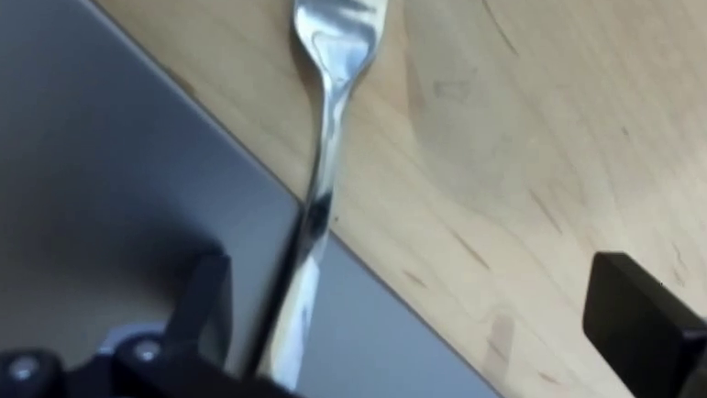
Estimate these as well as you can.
Query: The surface at x=550, y=173 — depth (inches)? Round it.
Result: 8
Query: Need to know the nearer one: the surface at x=184, y=142 or the surface at x=668, y=153.
Result: surface at x=184, y=142
Query: Using depth, how far is the surface at x=550, y=173 from the silver fork at x=335, y=66 (inches)? Round it.
Result: 3
Query: How far back from the lens is the silver fork at x=335, y=66 (inches)? Round it.
Result: 6
Query: How far from the camera would you say the surface at x=266, y=134 is (inches)? Round it.
Result: 7
Query: Let me know the depth of the surface at x=660, y=241. Use inches. Round it.
Result: 9
Query: Depth estimate for the surface at x=215, y=183, please. Use inches. Round it.
Result: 6
